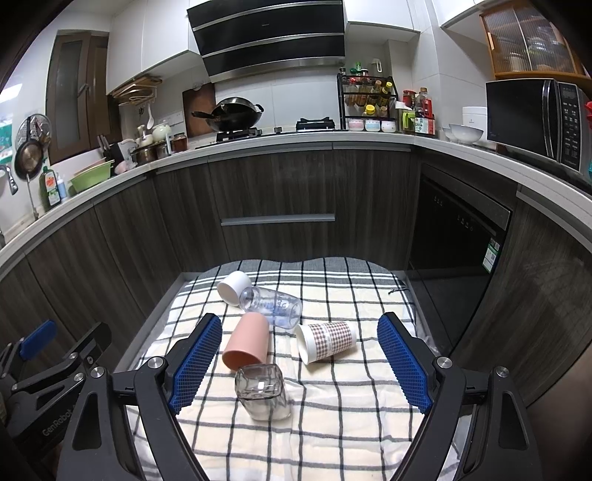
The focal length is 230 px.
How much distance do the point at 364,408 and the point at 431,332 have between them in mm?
712

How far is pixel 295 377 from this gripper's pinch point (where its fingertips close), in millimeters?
283

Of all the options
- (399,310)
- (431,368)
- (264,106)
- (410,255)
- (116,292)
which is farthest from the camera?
(264,106)

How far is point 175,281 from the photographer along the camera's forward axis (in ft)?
4.262

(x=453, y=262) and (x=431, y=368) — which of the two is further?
(x=453, y=262)

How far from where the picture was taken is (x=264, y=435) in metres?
0.258

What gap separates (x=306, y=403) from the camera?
12.01 inches

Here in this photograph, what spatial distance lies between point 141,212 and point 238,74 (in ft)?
3.505

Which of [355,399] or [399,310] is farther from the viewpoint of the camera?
[399,310]

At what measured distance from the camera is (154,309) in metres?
1.076

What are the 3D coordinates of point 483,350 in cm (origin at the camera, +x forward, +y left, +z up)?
(44.0, -51.3, -26.8)

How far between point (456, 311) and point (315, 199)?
2.537ft

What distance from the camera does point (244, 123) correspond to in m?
1.107

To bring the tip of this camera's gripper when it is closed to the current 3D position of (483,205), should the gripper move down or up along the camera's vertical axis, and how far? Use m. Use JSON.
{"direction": "up", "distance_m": 0.168}

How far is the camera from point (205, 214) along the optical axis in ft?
3.726

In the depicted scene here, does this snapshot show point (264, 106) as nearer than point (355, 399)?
No

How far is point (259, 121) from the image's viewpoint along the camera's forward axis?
1.360 metres

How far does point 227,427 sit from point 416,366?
0.337 metres

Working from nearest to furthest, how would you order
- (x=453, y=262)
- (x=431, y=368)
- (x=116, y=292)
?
(x=431, y=368), (x=453, y=262), (x=116, y=292)

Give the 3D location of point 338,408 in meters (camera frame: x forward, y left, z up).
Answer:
(0.292, -0.061, -0.239)

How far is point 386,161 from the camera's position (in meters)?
0.912

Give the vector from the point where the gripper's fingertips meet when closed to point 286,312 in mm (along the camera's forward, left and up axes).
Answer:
(296, 26, -74)

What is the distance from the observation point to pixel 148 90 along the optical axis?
3.462 ft

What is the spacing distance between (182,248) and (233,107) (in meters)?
0.873

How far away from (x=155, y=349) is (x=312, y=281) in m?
0.419

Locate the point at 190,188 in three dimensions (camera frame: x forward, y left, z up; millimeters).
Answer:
(1062, 568, 344)

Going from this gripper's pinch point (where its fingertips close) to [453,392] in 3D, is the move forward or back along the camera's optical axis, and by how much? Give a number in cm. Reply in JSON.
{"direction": "back", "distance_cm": 7.5}
